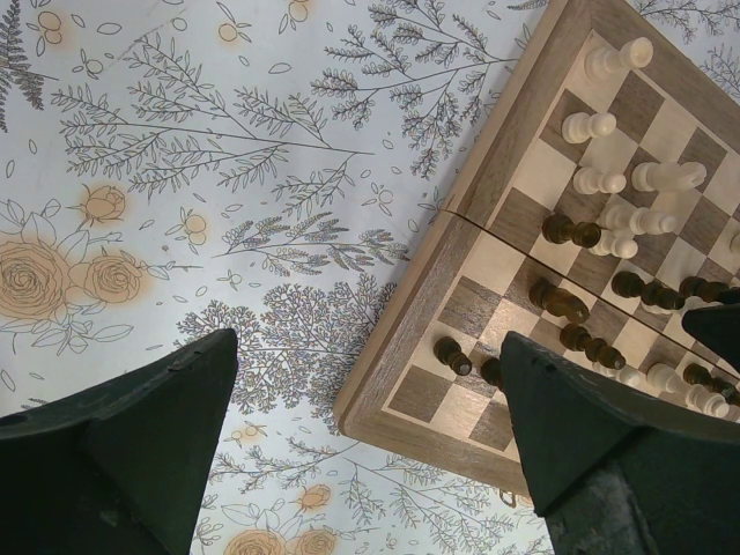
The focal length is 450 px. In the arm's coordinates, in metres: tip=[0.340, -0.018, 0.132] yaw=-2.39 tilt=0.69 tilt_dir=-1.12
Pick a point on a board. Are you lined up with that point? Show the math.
Board: at (476, 265)
Where the gripper would land if lowered vertically: (317, 271)
Gap right in the picture: about 0.088 m
Gap up in the picture: about 0.006 m
Picture right, in the arm's axes = (cos(yaw), sin(yaw)) = (cos(-2.39), sin(-2.39)) = (-0.731, -0.683)
Picture up, in the arm's axes = (-sin(yaw), cos(yaw)) = (0.683, -0.731)
Move = gap right * picture right + gap up * picture up = 0.088 * (-0.731, -0.683) + 0.006 * (0.683, -0.731) = (-0.060, -0.064) m
Target = tip + move = (0.340, -0.018) + (-0.060, -0.064) = (0.280, -0.082) m
Length of the move = sqrt((-0.060)^2 + (-0.064)^2) = 0.088 m
Lined up (within 0.02 m)? 0.088 >= 0.02, so no
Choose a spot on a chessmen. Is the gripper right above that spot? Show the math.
Chessmen: at (548, 297)
Where the gripper would land if lowered vertically: (317, 271)
Gap right in the picture: about 0.128 m
Gap up in the picture: about -0.012 m
Picture right, in the arm's axes = (cos(yaw), sin(yaw)) = (cos(-2.39), sin(-2.39)) = (-0.731, -0.683)
Picture up, in the arm's axes = (-sin(yaw), cos(yaw)) = (0.683, -0.731)
Move = gap right * picture right + gap up * picture up = 0.128 * (-0.731, -0.683) + (-0.012) * (0.683, -0.731) = (-0.102, -0.079) m
Target = tip + move = (0.340, -0.018) + (-0.102, -0.079) = (0.238, -0.097) m
Length of the move = sqrt((-0.102)^2 + (-0.079)^2) = 0.129 m
Lined up (within 0.02 m)? 0.129 >= 0.02, so no
